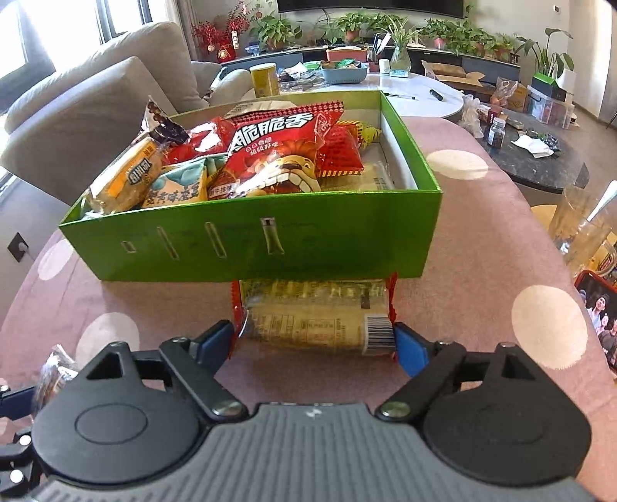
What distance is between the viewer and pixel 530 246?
0.605 ft

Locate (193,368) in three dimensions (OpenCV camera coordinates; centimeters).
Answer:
(-3.4, 3.2, 7.3)

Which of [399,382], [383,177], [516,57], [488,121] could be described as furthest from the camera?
[516,57]

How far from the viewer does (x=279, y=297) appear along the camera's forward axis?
155mm

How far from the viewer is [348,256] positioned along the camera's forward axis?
0.168m

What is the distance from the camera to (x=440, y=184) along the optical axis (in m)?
0.248

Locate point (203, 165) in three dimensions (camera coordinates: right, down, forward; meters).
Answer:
(-0.072, -0.060, 0.174)

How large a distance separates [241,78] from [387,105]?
2.739 feet

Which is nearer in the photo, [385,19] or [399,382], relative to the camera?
[399,382]

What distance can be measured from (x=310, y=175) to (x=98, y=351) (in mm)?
198

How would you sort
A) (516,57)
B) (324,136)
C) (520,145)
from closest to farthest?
(324,136) → (520,145) → (516,57)

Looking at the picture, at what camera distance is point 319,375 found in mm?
145

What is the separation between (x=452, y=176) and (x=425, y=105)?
57.6 cm

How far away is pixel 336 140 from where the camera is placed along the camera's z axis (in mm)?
203

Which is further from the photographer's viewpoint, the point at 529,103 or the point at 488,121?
the point at 529,103

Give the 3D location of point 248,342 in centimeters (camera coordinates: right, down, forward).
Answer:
(-3.7, 5.0, 16.2)

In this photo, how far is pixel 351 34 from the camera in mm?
1711

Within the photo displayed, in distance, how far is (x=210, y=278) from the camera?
19.4 cm

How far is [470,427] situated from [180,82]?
2.271ft

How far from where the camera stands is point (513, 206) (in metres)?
0.218

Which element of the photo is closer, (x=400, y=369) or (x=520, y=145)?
(x=400, y=369)

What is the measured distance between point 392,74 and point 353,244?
109.1 cm

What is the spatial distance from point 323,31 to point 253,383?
2.530 meters
